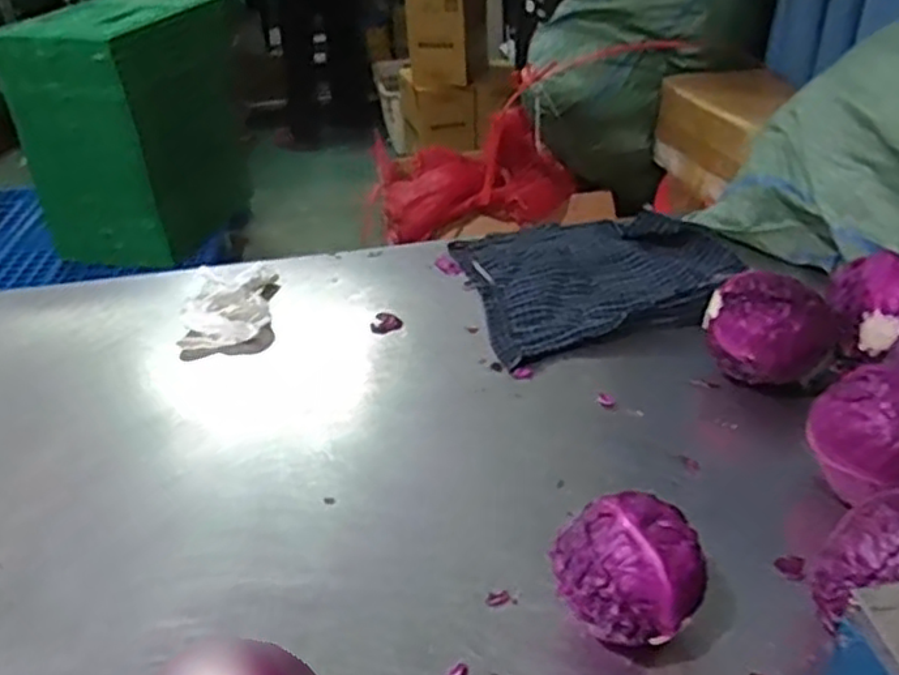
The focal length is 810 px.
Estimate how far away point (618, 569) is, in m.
0.560
